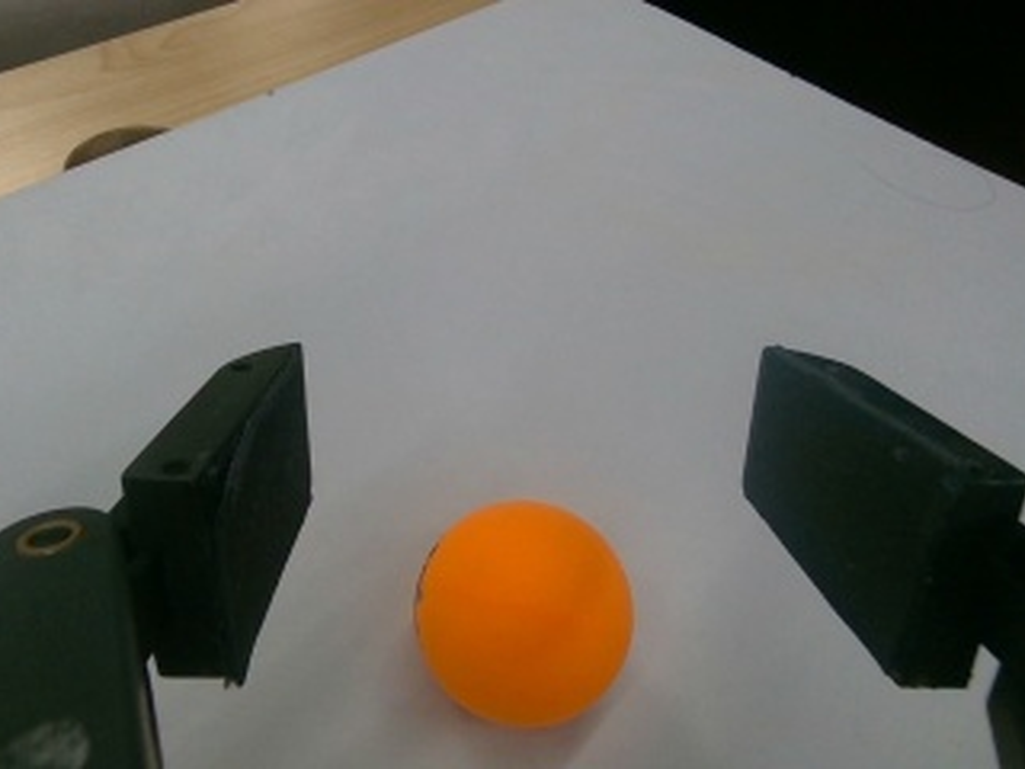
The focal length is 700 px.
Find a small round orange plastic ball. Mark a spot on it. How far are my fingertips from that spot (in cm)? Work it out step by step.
Where the fingertips would meet: pixel (520, 397), depth ≈ 11.2 cm
Small round orange plastic ball: pixel (523, 613), depth ≈ 11.6 cm
Ahead = object depth - fingertip depth = 11.6 - 11.2 = 0.4 cm
Right of the fingertips ≈ 0.1 cm
Down from the fingertips ≈ 3.6 cm
Total distance = sqrt(ahead^2 + right^2 + down^2) = sqrt(0.4^2 + 0.1^2 + 3.6^2) = 3.6 cm
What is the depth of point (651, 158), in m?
0.26
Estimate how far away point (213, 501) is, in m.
0.07
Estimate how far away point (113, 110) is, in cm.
27.9
